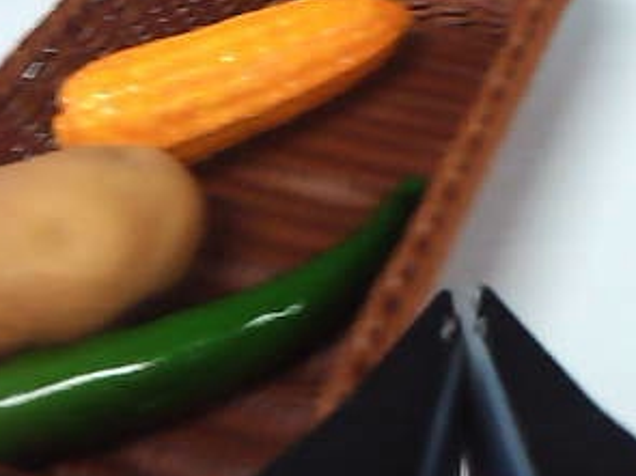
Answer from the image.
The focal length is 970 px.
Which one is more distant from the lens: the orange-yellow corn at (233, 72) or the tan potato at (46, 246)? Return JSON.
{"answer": "orange-yellow corn"}
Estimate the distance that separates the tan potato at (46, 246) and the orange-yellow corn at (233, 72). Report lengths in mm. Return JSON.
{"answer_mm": 99}
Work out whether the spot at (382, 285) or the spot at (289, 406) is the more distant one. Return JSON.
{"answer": "spot at (289, 406)"}
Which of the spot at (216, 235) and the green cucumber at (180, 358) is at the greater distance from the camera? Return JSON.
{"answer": "spot at (216, 235)"}
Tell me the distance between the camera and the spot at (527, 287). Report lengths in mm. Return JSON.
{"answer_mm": 345}
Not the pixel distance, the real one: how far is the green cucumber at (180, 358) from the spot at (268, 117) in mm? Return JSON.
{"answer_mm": 108}
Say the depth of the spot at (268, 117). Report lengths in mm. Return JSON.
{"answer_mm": 375}
